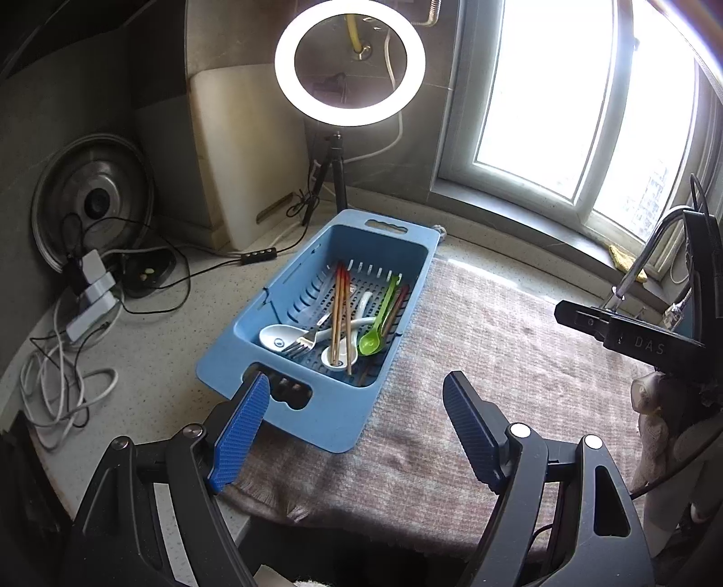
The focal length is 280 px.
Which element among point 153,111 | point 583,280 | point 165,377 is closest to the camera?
point 165,377

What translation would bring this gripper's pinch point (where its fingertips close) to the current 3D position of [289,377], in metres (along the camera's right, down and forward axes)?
(-0.063, 0.038, 0.119)

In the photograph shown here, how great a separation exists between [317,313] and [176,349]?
0.219 metres

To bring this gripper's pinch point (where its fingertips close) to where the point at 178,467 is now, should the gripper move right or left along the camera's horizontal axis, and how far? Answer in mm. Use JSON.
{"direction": "left", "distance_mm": 47}

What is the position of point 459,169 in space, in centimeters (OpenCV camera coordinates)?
(25.4, -32.4, 60.4)

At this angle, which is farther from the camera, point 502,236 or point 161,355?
point 502,236

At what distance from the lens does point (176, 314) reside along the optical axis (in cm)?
38.3

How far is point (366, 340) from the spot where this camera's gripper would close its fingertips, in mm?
220

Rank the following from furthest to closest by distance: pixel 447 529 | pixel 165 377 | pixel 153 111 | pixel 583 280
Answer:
pixel 583 280, pixel 153 111, pixel 165 377, pixel 447 529

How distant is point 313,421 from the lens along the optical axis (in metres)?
0.220

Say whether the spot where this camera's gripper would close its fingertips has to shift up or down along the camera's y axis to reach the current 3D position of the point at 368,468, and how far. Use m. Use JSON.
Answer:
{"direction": "down", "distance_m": 0.129}

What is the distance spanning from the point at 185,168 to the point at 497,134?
0.687 meters

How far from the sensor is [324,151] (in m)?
0.574

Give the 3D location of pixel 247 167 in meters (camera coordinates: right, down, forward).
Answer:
(-0.202, -0.246, 0.447)

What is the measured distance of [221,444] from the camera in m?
0.065

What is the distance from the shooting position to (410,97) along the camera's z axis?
1.309 ft

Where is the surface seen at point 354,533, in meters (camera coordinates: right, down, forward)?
(-0.002, 0.224, 0.198)

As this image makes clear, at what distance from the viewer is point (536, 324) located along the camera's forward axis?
1.261 feet

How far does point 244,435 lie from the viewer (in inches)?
3.24

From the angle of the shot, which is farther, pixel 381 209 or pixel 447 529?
pixel 381 209

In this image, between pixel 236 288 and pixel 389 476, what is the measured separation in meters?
0.363

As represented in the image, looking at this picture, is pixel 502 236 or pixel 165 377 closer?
pixel 165 377

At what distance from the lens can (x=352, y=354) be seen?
13.05 inches

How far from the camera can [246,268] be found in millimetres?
471

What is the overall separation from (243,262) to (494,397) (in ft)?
1.491

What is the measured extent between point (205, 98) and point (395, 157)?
40.1cm

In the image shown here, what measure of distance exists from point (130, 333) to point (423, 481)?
0.466 m
